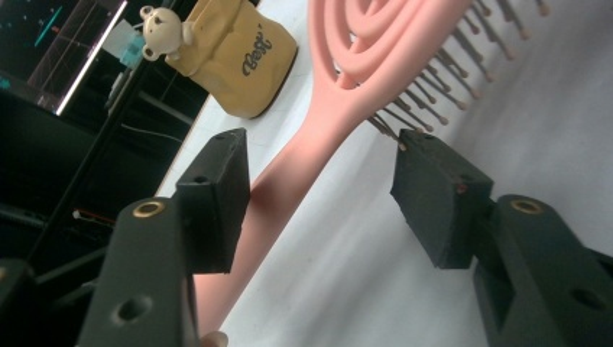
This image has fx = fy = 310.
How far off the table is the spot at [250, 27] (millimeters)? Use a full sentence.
The spot at [250, 27] is 45 millimetres above the table.
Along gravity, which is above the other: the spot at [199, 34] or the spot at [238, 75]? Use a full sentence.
The one that's higher is the spot at [199, 34].
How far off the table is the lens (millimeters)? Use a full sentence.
The camera is 100 millimetres above the table.
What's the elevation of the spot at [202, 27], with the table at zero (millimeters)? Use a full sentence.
Relative to the table, the height of the spot at [202, 27] is 71 millimetres.
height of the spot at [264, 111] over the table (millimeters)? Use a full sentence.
The spot at [264, 111] is 0 millimetres above the table.
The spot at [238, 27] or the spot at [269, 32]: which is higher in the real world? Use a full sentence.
Of the spot at [238, 27] and the spot at [269, 32], the spot at [238, 27] is higher.
